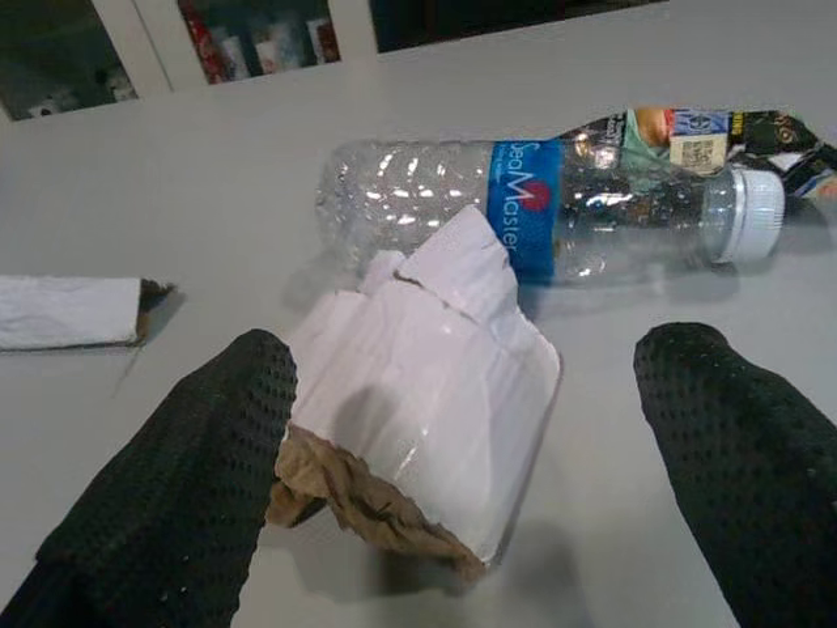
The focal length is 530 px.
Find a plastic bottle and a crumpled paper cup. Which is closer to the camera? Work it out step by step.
Plastic bottle: at (549, 216), depth ≈ 17.7 cm
Crumpled paper cup: at (419, 394), depth ≈ 13.8 cm
Comparison: 13.8 < 17.7
Answer: crumpled paper cup
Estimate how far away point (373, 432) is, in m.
0.13
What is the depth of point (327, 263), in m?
0.24
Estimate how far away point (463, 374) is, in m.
0.15
